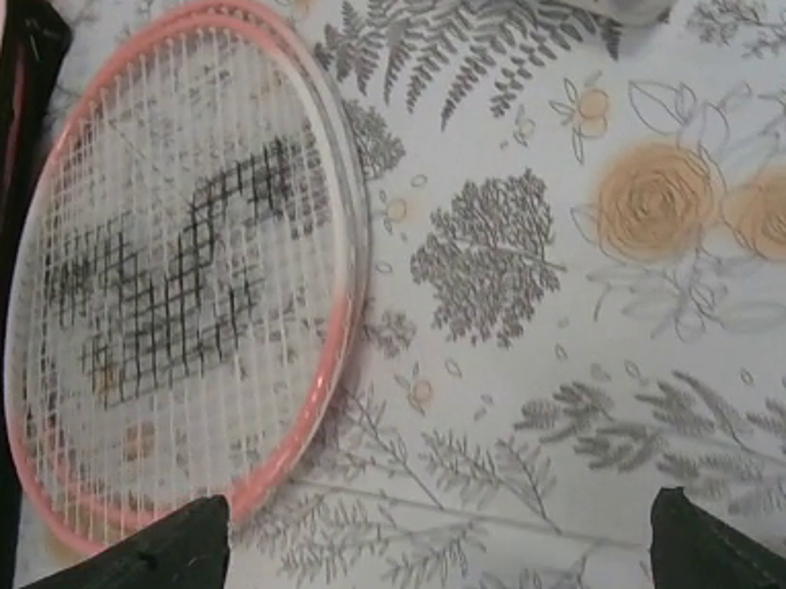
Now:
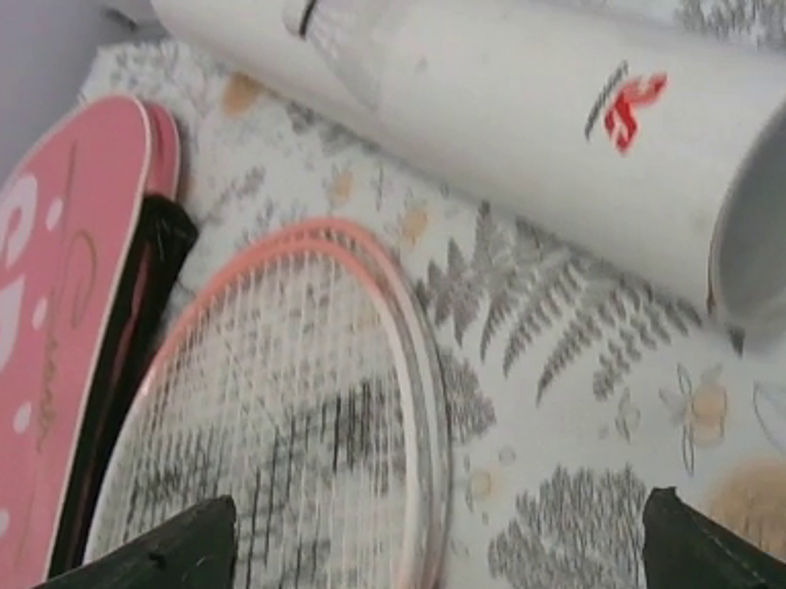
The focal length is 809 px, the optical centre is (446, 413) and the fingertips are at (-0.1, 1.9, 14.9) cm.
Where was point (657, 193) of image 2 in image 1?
out of view
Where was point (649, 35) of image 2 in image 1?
out of view
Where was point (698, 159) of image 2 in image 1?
out of view
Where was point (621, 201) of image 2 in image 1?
out of view
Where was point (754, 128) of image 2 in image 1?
out of view
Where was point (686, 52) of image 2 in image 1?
out of view
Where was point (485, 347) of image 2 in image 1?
[388, 92]
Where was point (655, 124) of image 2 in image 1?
out of view
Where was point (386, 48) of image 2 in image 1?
out of view
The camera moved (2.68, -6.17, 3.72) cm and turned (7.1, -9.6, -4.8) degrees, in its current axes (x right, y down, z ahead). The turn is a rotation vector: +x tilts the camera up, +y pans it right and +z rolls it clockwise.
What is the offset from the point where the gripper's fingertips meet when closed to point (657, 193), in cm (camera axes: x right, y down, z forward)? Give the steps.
In image 1: out of view, so can't triangulate
Depth ≈ 19.4 cm
Right of the camera = (x - centre x) · depth / focal length = (657 - 446) · 19.4 / 809 = 5.1 cm
Down from the camera = (y - centre y) · depth / focal length = (193 - 413) · 19.4 / 809 = -5.3 cm
From the fingertips = (right, down, depth) - fingertips = (5.1, -5.3, 19.4) - (-0.1, 1.9, 14.9) = (5.2, -7.2, 4.5) cm
Is that point where the fingertips would close? no
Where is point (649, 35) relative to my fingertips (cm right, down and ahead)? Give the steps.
In image 1: out of view, so can't triangulate
Depth ≈ 20.9 cm
Right of the camera = (x - centre x) · depth / focal length = (649 - 446) · 20.9 / 809 = 5.2 cm
Down from the camera = (y - centre y) · depth / focal length = (35 - 413) · 20.9 / 809 = -9.8 cm
From the fingertips = (right, down, depth) - fingertips = (5.2, -9.8, 20.9) - (-0.1, 1.9, 14.9) = (5.3, -11.7, 6.0) cm
Is that point where the fingertips would close? no
